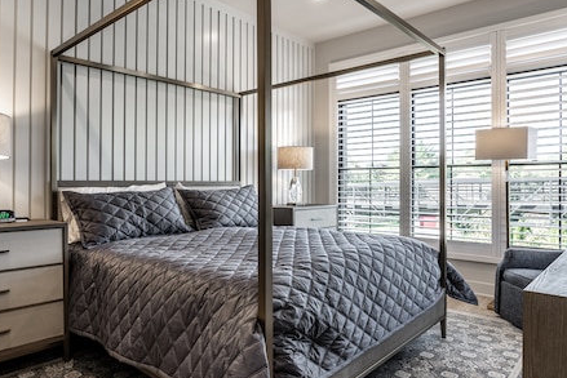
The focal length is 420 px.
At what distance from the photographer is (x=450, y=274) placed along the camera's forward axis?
9.38ft

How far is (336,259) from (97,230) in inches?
57.6

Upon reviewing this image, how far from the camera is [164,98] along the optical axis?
11.5 feet

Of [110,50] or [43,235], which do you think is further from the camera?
[110,50]

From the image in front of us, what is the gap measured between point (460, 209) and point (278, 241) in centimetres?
232

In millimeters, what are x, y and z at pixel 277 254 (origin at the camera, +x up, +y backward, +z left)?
(-333, -2128, 38)

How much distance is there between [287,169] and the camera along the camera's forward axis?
443 centimetres

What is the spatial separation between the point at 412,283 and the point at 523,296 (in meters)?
1.44

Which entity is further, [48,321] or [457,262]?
[457,262]

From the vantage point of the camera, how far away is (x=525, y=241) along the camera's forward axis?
378cm

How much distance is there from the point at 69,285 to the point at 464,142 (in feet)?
11.6

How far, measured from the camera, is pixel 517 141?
10.9ft

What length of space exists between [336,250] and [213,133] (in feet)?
7.23

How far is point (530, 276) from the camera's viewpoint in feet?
10.1

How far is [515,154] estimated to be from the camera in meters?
3.33

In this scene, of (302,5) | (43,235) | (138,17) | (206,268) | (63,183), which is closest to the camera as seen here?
(206,268)

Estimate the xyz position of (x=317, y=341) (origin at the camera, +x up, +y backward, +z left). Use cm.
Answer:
(-60, -166, -13)

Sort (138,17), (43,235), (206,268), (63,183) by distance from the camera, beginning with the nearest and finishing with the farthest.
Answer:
(206,268) → (43,235) → (63,183) → (138,17)

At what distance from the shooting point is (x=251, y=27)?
14.2 ft

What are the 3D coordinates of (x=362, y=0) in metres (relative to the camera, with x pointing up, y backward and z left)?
(0.89, -2.02, -0.37)

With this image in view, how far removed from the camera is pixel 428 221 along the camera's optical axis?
4.32 metres

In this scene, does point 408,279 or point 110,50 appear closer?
point 408,279

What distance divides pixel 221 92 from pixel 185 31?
2.06 feet
